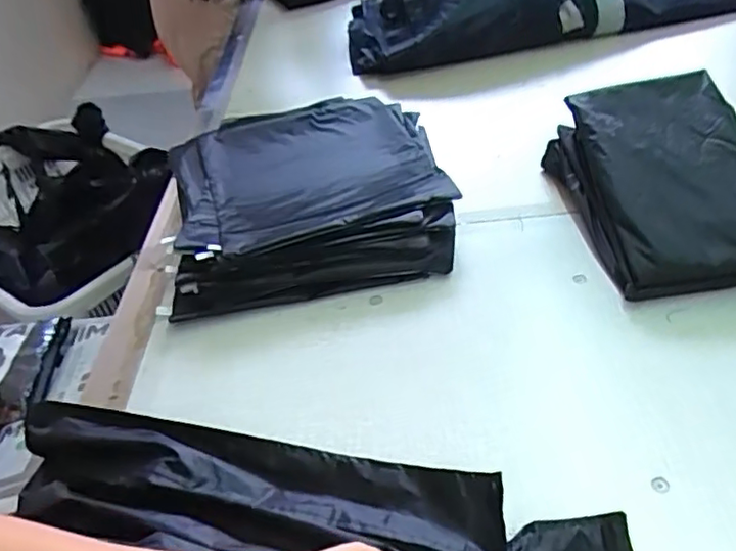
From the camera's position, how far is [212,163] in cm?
88.9

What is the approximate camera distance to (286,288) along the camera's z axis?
26.74 inches

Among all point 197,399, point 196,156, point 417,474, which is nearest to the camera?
point 417,474

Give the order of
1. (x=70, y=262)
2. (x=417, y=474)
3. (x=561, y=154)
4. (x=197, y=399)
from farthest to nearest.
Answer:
(x=70, y=262)
(x=561, y=154)
(x=197, y=399)
(x=417, y=474)

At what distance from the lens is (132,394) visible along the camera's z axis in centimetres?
61.5

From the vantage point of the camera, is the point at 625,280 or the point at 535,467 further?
the point at 625,280

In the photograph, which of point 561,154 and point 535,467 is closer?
point 535,467

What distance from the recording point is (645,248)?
62.1cm

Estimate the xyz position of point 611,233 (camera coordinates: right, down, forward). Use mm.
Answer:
(273, -47, 684)

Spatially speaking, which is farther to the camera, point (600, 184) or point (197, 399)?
point (600, 184)

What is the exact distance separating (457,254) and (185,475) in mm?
356

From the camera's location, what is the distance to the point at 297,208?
0.77 metres

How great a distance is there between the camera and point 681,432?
50.6 cm

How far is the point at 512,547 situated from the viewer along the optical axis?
1.454ft

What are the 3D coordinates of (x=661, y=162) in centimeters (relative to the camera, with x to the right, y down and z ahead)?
(33.1, -12.8, 68.6)

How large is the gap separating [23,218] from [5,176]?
13.5cm

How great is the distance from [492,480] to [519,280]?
0.824 feet

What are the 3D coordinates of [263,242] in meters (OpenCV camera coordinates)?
(-0.112, -0.035, 0.695)

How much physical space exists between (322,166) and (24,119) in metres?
1.50

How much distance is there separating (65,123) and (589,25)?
1494mm

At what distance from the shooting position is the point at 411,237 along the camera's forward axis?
688 mm

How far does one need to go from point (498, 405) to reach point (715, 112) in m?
0.45

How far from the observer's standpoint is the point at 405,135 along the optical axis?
862mm
